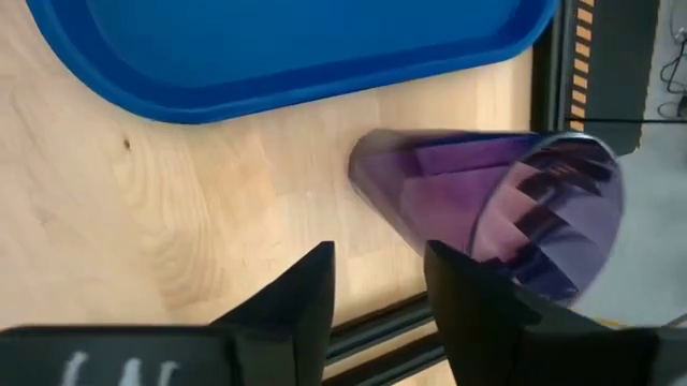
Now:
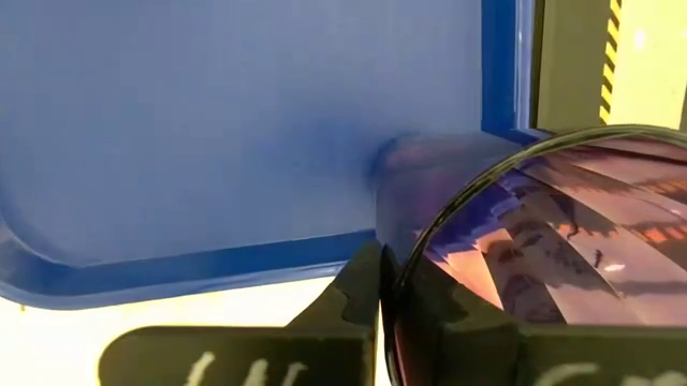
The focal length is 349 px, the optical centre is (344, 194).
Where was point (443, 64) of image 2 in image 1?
out of view
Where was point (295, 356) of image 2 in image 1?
on the gripper
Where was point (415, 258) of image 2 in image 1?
on the gripper
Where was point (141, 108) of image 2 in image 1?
out of view
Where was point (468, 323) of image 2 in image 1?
on the gripper
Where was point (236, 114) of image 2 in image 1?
out of view
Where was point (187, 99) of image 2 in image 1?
out of view
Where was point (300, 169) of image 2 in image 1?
out of view
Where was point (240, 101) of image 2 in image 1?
out of view
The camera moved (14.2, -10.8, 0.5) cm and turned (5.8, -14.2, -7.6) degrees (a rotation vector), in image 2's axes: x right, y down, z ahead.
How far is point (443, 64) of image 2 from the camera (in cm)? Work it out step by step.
Match in image 1: out of view, so can't triangulate
Depth ≈ 21.4 cm
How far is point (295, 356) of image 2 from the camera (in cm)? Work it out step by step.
Match in image 1: it moves with the camera, so can't triangulate
Depth ≈ 3.5 cm
